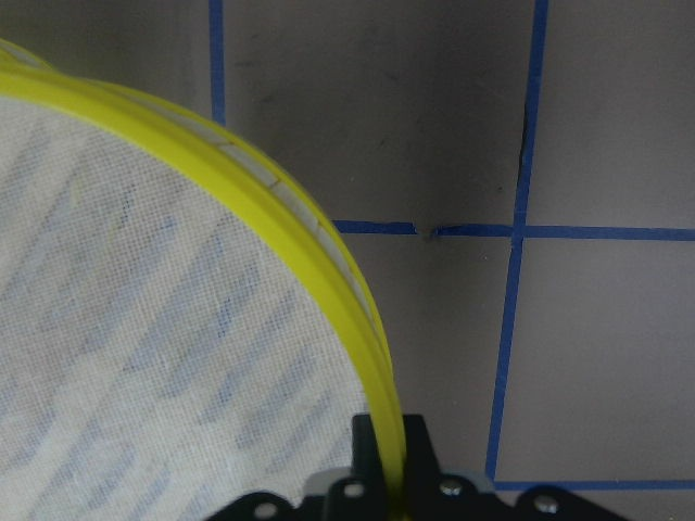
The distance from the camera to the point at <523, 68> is 37.4 centimetres.
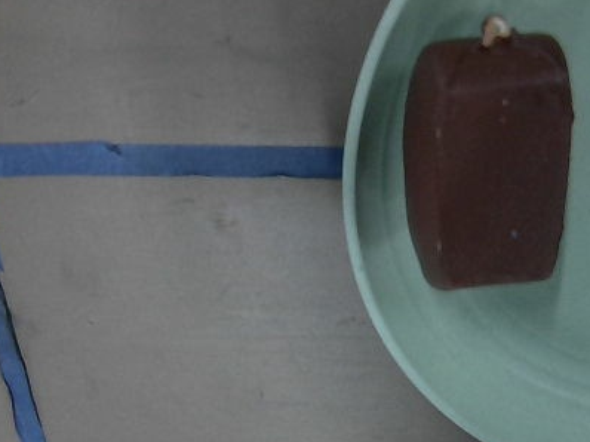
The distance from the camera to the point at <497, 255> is 16.1 centimetres.
